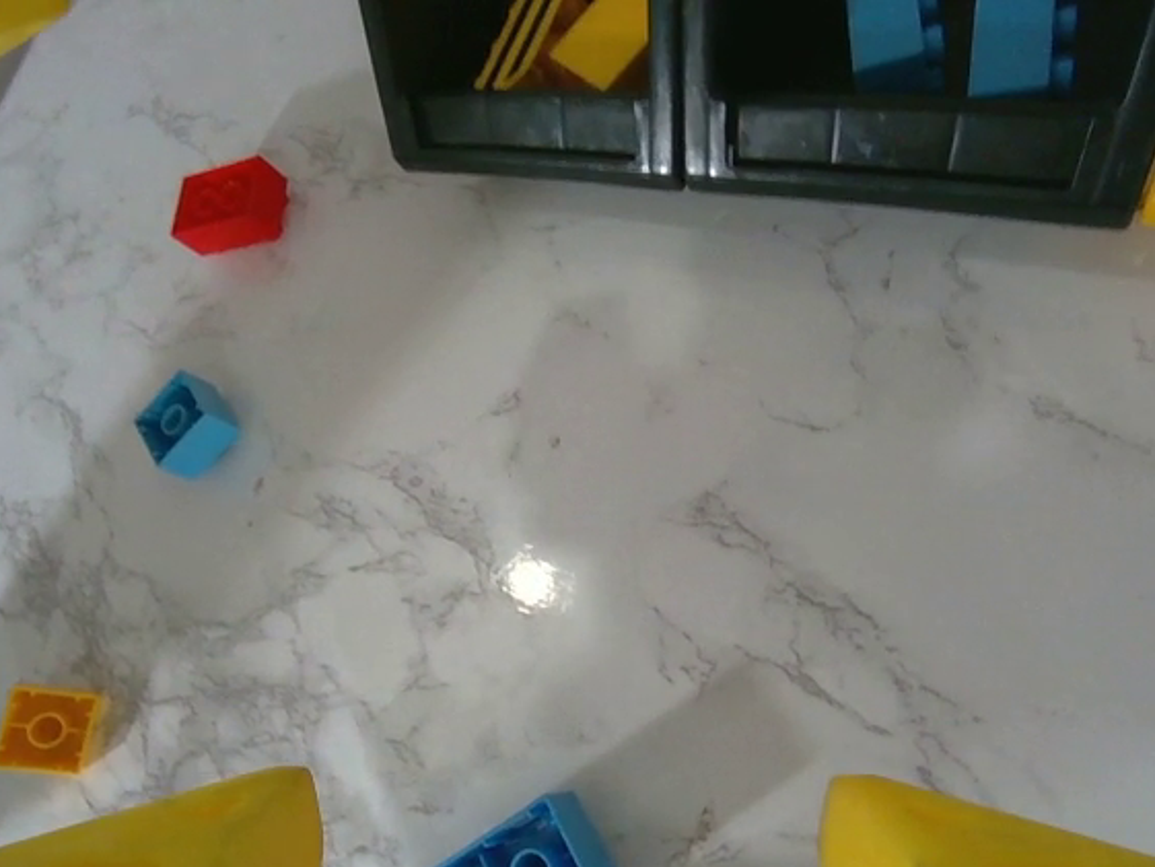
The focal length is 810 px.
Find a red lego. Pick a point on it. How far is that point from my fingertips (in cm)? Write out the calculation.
Where the fingertips would meet: pixel (570, 813), depth ≈ 9.3 cm
Red lego: pixel (233, 204), depth ≈ 35.6 cm
Ahead = object depth - fingertip depth = 35.6 - 9.3 = 26.3 cm
Right of the fingertips ≈ -14.7 cm
Down from the fingertips ≈ -16.7 cm
Distance = √(ahead² + right² + down²) = √(26.3² + (-14.7)² + (-16.7)²) = 34.4 cm
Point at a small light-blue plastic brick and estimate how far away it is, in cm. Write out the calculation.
Location: (898, 40)
Edge pixels: (851, 46), (943, 46)
Apparent size = 943 - 851 = 92 px
Actual size ≈ 2.5 cm
Depth = focal length × actual size / apparent size = 810 × 2.5 / 92 = 22.0 cm
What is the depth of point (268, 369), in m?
0.349
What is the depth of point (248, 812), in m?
0.078
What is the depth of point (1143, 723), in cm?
19.1
